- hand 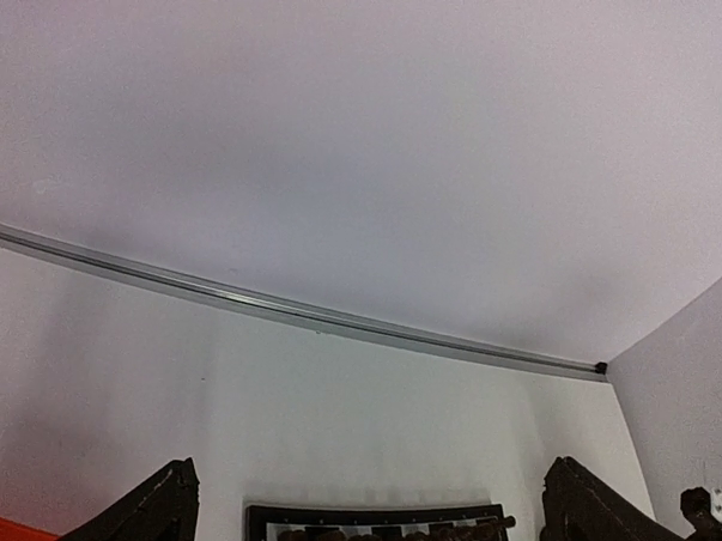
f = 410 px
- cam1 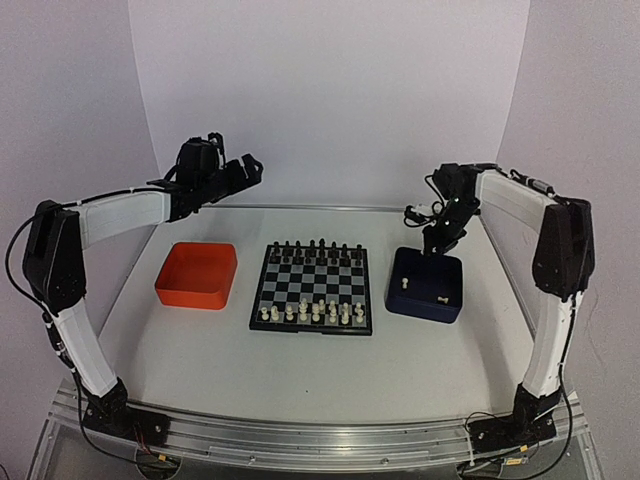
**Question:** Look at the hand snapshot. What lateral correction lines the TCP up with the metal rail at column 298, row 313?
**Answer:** left: 8.6 centimeters

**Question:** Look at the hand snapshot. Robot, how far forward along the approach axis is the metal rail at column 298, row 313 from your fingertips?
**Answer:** 34.7 centimeters

